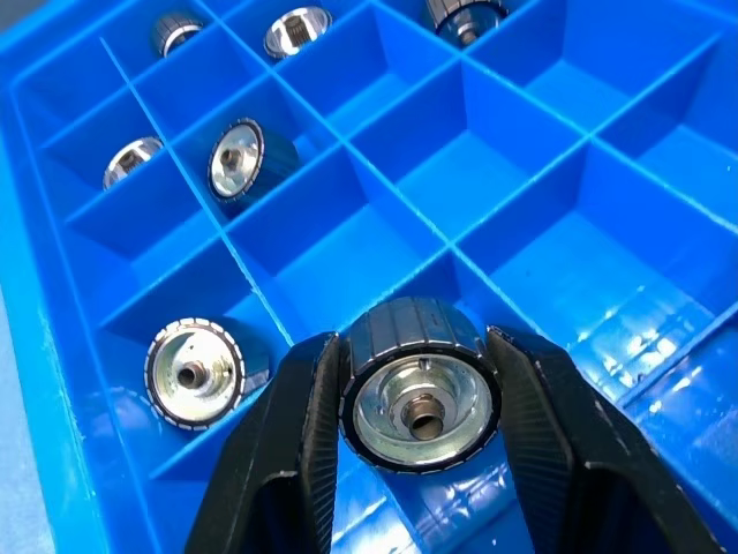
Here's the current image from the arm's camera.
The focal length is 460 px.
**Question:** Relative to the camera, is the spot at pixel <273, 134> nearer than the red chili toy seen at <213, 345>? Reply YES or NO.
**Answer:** There isn't a red chili toy in this view.

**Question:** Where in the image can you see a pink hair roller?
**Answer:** I can't find the pink hair roller in this picture.

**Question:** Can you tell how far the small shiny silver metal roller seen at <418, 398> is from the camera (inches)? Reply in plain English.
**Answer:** The small shiny silver metal roller seen at <418, 398> sits about 3.8 inches away.

